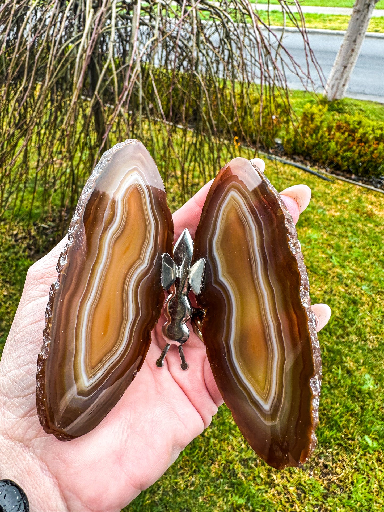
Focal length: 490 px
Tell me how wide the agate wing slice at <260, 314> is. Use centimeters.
4.0
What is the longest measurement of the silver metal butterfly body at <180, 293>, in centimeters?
5.5
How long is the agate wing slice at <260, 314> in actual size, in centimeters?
11.7
